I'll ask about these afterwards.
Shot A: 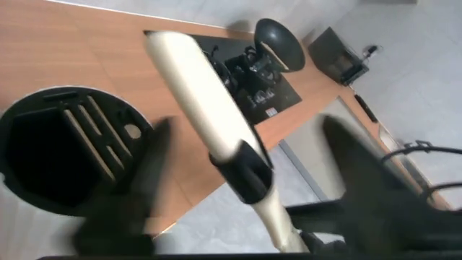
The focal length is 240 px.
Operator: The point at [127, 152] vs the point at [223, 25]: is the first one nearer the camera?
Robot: yes
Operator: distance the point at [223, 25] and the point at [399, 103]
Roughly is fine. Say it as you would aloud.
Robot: one hundred forty-four centimetres
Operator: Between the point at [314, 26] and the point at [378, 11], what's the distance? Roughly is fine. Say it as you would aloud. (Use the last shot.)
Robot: forty-eight centimetres
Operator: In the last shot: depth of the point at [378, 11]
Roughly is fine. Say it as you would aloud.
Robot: one hundred sixty-two centimetres
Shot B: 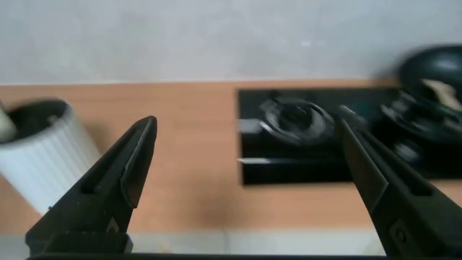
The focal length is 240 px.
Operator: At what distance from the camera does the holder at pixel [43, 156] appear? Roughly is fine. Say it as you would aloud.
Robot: forty centimetres
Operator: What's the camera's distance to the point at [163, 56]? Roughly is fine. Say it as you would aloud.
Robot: eighty-six centimetres
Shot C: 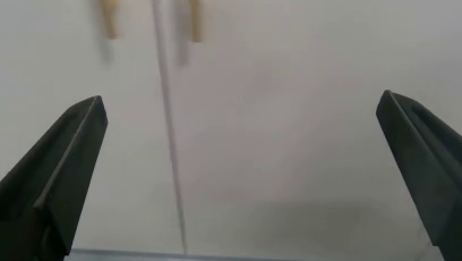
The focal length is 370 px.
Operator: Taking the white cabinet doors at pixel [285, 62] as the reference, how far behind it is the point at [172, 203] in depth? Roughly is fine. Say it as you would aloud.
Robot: nineteen centimetres
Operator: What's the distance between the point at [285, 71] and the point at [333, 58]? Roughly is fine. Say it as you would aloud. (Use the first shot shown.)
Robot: seventy-six centimetres
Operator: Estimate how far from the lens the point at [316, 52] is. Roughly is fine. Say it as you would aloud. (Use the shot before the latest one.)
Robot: eighty-five centimetres
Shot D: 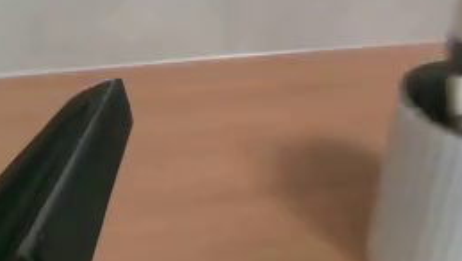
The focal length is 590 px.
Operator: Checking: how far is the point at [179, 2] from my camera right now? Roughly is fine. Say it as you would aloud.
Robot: ninety-one centimetres
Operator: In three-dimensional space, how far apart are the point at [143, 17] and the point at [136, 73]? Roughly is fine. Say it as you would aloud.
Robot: nine centimetres
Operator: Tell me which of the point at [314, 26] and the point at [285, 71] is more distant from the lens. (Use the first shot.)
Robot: the point at [314, 26]
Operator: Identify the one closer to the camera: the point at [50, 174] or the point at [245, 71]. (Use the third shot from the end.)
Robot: the point at [50, 174]
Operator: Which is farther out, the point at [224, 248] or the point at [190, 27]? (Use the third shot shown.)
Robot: the point at [224, 248]
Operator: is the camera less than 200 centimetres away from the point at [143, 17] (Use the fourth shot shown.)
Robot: yes
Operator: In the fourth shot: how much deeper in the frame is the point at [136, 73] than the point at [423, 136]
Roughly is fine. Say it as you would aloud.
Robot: forty-three centimetres
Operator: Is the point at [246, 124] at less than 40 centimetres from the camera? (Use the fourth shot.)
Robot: no
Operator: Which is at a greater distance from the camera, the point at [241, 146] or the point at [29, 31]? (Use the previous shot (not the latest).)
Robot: the point at [241, 146]
